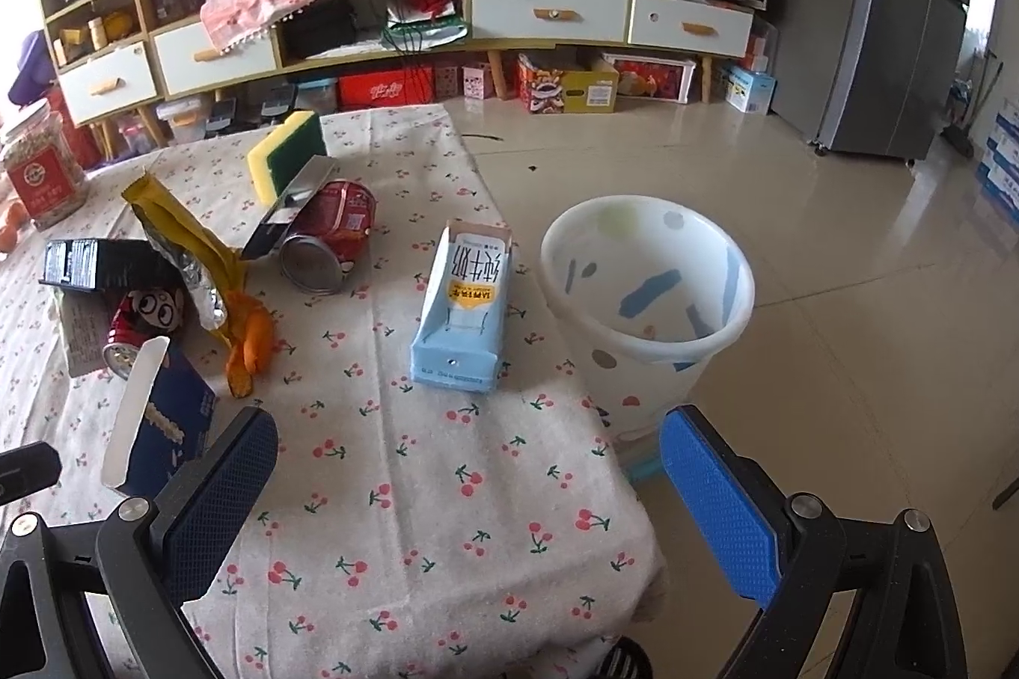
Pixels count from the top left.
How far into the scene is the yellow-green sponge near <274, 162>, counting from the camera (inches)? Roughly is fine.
15 in
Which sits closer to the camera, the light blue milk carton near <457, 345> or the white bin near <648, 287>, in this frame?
the light blue milk carton
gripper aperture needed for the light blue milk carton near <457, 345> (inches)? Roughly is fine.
2 in
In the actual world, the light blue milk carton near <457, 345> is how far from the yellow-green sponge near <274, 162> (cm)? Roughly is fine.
25 cm
